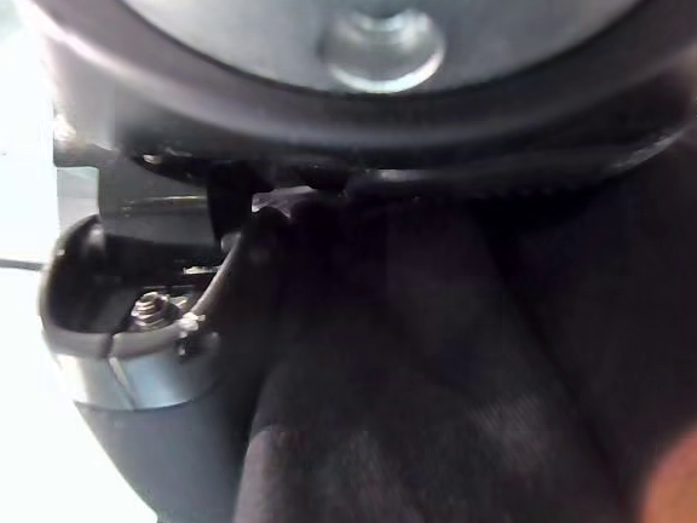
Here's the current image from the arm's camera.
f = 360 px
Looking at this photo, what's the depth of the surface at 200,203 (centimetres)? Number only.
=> 6.8
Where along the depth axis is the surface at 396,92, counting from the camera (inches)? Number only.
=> 2.1
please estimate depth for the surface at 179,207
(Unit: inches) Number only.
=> 2.7
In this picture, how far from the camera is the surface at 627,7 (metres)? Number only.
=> 0.045
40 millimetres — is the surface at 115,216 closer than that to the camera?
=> No.
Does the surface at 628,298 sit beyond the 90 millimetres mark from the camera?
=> No.
